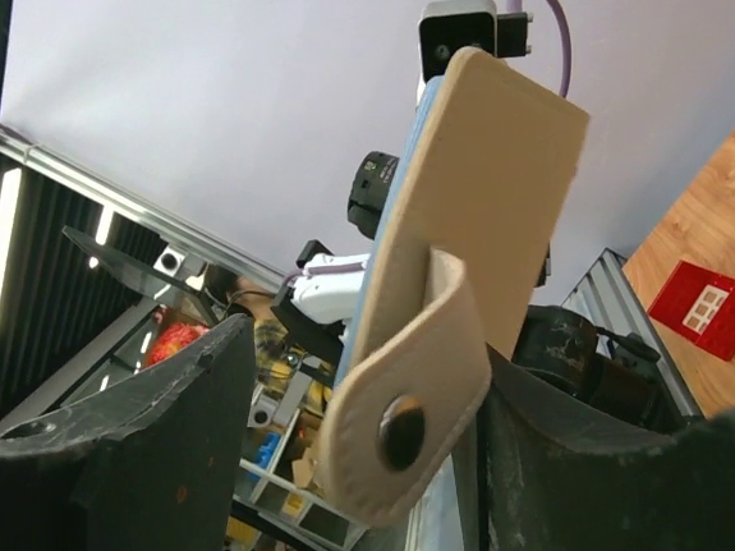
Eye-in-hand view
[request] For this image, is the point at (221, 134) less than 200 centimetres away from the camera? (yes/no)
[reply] yes
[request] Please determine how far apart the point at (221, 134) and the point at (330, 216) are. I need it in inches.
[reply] 7.9 inches
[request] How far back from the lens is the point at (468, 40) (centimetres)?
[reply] 29.2 centimetres
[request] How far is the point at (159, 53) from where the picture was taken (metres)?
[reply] 0.772 metres
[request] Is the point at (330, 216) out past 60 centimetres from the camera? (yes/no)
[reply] yes
